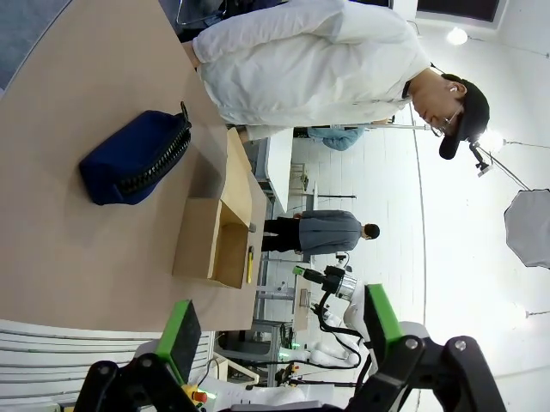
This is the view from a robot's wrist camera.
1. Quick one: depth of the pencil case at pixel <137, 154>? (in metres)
0.42 meters
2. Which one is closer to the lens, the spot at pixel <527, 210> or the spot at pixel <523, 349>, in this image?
the spot at pixel <527, 210>
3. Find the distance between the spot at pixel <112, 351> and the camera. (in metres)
0.60 meters
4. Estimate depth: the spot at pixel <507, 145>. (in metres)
3.90 meters
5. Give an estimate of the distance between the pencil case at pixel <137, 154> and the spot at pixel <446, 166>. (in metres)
5.12 meters
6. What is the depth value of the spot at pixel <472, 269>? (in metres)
3.90 meters
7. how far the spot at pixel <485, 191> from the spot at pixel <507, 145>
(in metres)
0.85 meters
